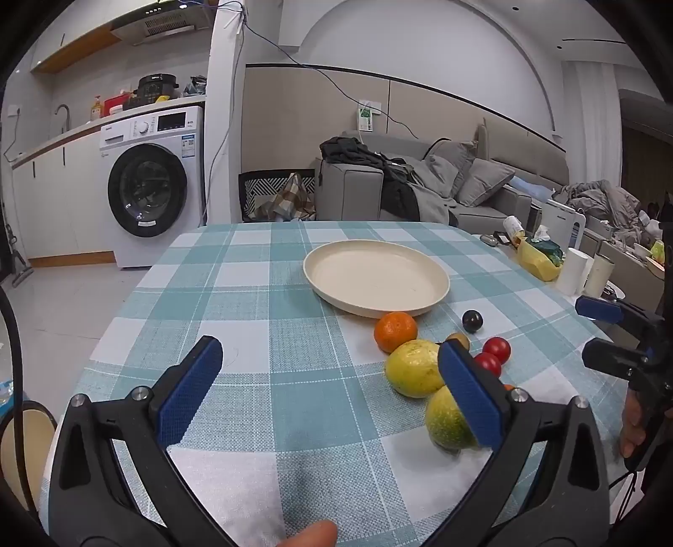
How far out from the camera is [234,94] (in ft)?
3.379

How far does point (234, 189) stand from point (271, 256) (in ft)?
3.675

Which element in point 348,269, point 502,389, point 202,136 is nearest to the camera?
point 502,389

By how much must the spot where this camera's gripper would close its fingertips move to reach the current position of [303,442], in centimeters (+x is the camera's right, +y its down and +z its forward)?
(-1.8, 9.0, 1.9)

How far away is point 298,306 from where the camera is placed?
29.9 cm

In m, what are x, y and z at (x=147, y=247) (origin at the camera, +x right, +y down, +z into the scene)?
(-0.980, -0.089, 1.142)

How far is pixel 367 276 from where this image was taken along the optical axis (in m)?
0.365

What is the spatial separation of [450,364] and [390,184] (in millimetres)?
1131

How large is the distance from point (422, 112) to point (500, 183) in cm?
80.1

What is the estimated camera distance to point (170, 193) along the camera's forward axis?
1.030m

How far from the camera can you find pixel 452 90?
1609 millimetres

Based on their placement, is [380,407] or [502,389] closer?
[502,389]

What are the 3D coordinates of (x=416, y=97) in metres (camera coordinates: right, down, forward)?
(0.657, -1.254, 1.588)

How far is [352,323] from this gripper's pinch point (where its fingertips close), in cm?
15.1

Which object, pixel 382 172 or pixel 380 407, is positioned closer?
pixel 380 407

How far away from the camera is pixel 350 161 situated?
3.705 ft

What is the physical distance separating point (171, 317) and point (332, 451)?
0.742ft

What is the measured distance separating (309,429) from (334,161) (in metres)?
1.192

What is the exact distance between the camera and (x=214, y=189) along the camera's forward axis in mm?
1154

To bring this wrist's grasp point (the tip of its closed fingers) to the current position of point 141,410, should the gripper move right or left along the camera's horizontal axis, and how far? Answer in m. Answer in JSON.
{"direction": "left", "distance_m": 0.058}

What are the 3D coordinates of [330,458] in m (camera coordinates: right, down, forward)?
(0.001, 0.131, 0.139)

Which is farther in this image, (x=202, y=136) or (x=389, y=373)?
(x=202, y=136)

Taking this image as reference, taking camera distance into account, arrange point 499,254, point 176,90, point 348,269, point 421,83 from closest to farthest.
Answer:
point 348,269
point 499,254
point 176,90
point 421,83

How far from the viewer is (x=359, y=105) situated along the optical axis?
5.037ft

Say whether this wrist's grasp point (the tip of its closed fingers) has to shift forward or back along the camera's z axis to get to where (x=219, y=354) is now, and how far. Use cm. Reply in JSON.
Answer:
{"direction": "back", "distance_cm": 2.5}

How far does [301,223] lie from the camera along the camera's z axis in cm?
57.6

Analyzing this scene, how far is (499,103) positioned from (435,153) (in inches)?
49.64
